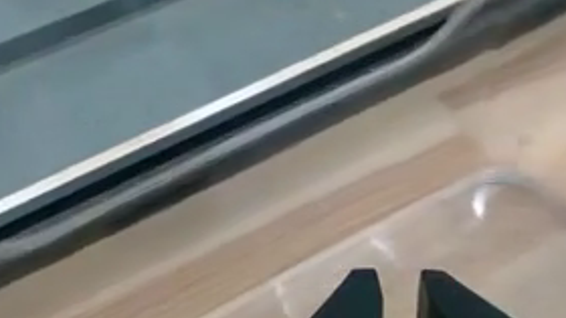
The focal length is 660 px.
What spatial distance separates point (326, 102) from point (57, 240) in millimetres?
129

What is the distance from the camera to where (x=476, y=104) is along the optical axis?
0.30 m

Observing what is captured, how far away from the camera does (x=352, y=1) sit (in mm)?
1519

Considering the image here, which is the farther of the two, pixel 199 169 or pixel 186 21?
pixel 186 21

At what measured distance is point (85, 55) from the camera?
1.53 m

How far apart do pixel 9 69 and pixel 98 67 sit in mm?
207

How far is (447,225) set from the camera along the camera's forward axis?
0.27 meters

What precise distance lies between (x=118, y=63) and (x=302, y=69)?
126.8cm

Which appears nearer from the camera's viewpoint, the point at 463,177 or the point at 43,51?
the point at 463,177

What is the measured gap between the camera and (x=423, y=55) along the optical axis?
304mm

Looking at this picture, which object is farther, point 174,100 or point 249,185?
point 174,100

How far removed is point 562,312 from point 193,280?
14.6cm

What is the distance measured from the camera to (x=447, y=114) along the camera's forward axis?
297mm

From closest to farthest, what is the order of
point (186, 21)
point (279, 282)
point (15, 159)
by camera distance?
1. point (279, 282)
2. point (15, 159)
3. point (186, 21)

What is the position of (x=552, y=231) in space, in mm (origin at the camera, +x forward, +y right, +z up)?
(258, 111, -30)

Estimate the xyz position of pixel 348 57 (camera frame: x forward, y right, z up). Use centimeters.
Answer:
(30.3, 3.1, 4.6)

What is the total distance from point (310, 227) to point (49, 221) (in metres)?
0.11

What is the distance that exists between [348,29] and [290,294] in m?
1.27

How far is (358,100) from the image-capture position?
0.987 ft

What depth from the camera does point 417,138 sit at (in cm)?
29.2

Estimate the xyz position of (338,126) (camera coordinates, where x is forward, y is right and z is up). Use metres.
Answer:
(0.300, 0.026, 0.015)

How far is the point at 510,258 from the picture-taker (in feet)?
0.84

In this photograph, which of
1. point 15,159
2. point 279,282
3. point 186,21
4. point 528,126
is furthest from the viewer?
point 186,21
